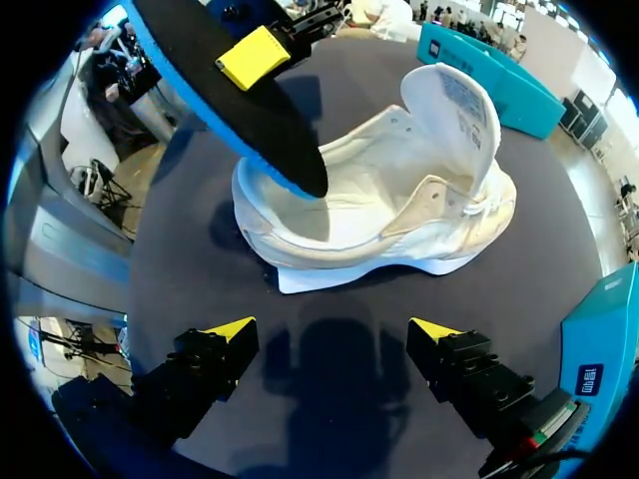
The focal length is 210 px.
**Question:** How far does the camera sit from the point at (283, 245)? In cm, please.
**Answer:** 11.5 cm

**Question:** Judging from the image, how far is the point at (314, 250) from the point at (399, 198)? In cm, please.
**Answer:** 11.5 cm

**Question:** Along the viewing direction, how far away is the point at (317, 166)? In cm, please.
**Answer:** 10.9 cm

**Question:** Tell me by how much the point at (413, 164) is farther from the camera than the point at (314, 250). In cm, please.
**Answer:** 3.8 cm

